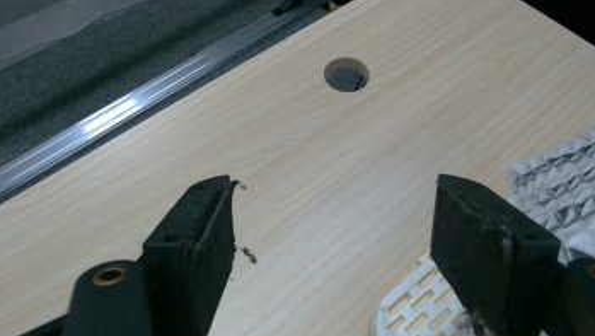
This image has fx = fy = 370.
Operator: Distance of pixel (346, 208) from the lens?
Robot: Approximately 0.331 m
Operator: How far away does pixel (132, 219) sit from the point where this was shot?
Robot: Approximately 0.328 m
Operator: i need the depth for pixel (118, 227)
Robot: Approximately 0.325 m
